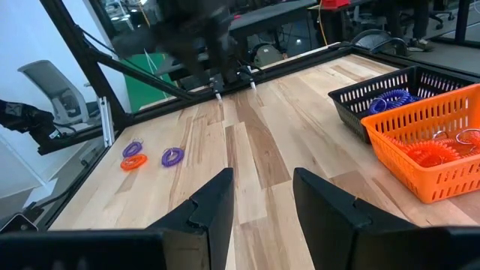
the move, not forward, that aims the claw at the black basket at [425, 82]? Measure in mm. 274 mm right; 1 mm up.
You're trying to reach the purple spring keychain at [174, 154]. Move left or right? Left.
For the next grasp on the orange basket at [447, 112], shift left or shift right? Right.
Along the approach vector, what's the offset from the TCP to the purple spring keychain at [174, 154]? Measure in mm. 357 mm.
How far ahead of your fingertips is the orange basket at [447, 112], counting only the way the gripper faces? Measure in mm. 200 mm.
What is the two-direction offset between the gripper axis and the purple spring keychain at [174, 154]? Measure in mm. 154 mm left; 153 mm down.
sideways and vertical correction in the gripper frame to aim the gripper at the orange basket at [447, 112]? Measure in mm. 245 mm right; 24 mm down.
